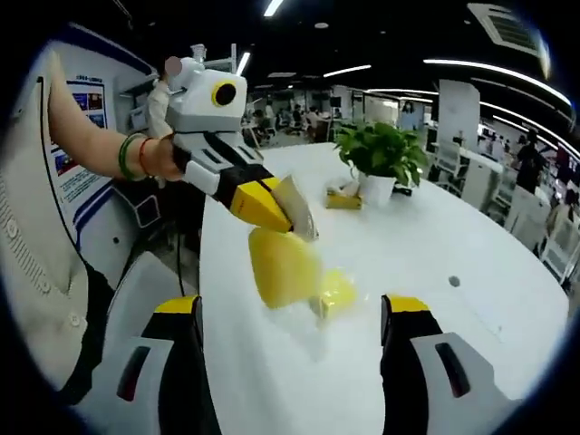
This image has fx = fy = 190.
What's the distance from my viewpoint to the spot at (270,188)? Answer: The spot at (270,188) has a depth from the camera of 0.154 meters.
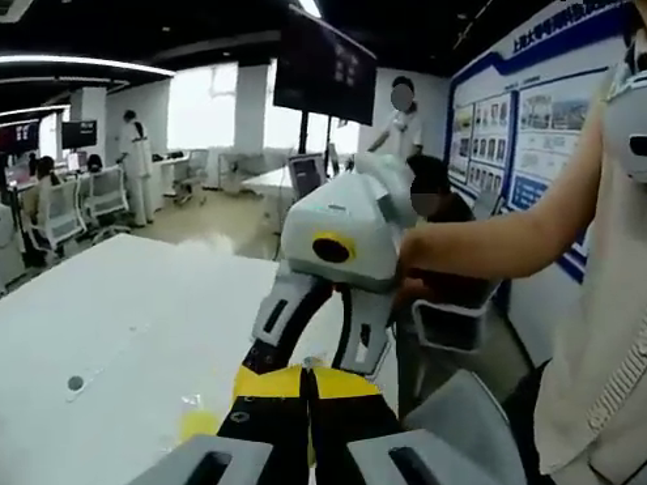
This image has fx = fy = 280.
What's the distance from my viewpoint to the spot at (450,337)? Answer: The spot at (450,337) has a depth from the camera of 1.108 meters.
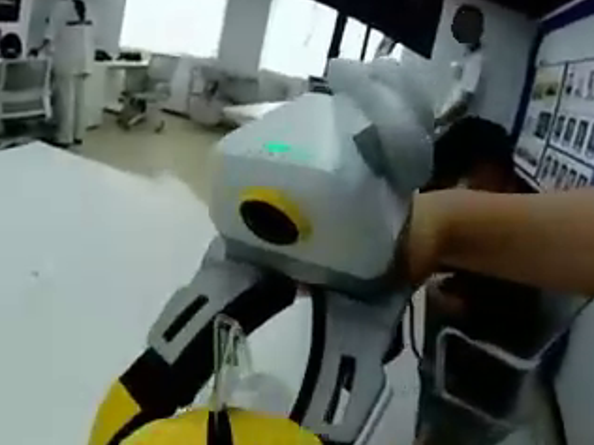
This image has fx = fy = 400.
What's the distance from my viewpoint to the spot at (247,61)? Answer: The spot at (247,61) has a depth from the camera of 4.796 meters.
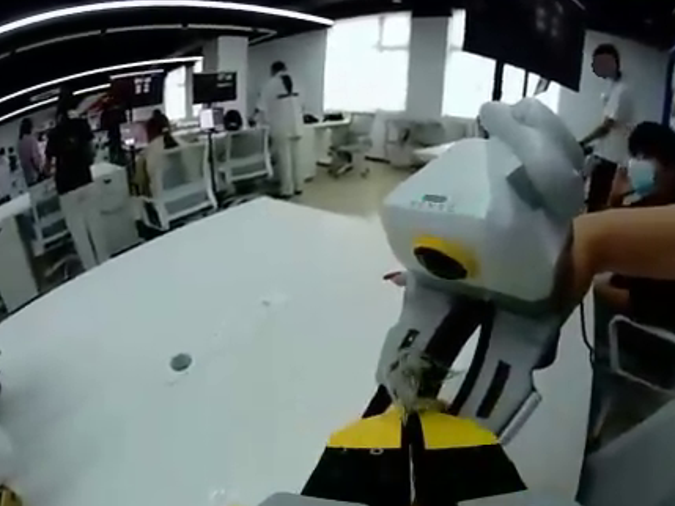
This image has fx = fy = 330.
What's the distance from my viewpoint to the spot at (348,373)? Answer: The spot at (348,373) has a depth from the camera of 0.489 meters.
